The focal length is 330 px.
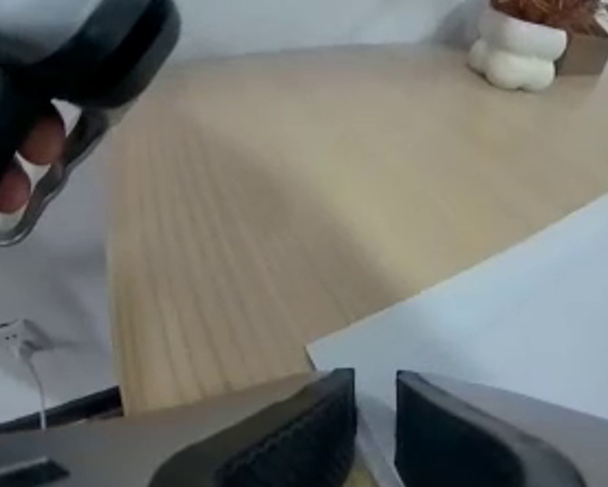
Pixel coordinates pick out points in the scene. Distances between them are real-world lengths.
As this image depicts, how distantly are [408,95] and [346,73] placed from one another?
0.251ft

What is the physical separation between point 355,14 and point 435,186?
1.066 feet

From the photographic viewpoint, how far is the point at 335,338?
13.0 centimetres

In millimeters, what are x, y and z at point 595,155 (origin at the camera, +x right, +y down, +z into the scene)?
(260, -77, 221)

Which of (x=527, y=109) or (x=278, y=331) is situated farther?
(x=527, y=109)

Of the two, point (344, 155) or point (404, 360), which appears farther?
point (344, 155)

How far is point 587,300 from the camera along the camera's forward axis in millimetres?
122

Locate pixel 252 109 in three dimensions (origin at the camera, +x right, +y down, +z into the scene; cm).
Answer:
(-4.6, -11.0, 26.7)

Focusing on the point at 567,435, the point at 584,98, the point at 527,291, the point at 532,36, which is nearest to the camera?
the point at 567,435

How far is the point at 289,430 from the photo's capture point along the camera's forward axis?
0.079 metres

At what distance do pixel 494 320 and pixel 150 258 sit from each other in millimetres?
160

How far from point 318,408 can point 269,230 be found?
0.099 metres

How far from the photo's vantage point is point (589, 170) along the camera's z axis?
203 mm

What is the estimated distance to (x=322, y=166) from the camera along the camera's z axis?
0.209 meters

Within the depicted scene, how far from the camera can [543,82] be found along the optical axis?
0.296 metres

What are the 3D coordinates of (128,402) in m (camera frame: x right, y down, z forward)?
(-0.066, 0.058, 0.117)

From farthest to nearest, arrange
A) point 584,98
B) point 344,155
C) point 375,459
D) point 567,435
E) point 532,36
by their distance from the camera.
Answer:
point 584,98
point 532,36
point 344,155
point 375,459
point 567,435

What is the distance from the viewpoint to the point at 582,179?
0.195 m

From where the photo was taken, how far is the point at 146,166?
216mm

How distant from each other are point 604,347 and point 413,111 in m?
0.232

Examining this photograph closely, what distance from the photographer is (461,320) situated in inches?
5.05

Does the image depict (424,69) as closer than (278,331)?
No

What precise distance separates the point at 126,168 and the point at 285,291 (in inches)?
5.77
